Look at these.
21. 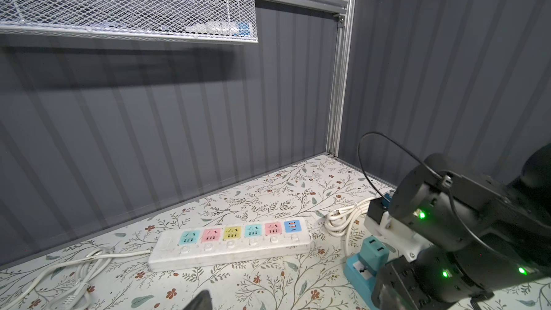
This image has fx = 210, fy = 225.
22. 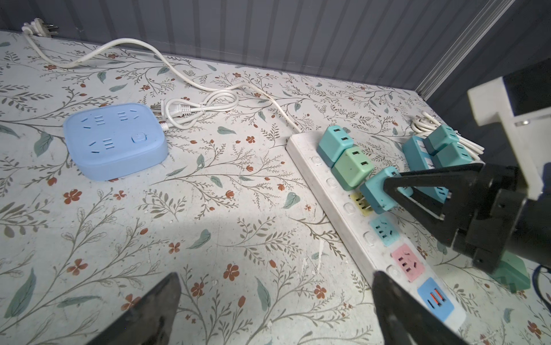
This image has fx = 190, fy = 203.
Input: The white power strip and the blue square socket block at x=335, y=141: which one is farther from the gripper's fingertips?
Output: the blue square socket block
